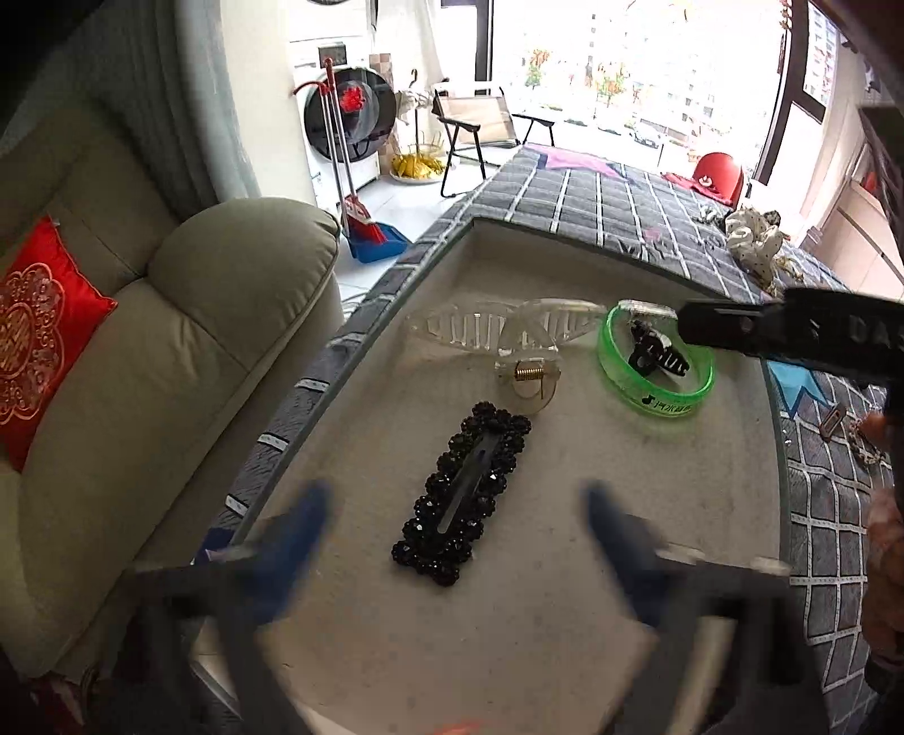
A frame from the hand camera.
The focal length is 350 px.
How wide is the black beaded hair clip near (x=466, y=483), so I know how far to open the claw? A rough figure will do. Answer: approximately 3 centimeters
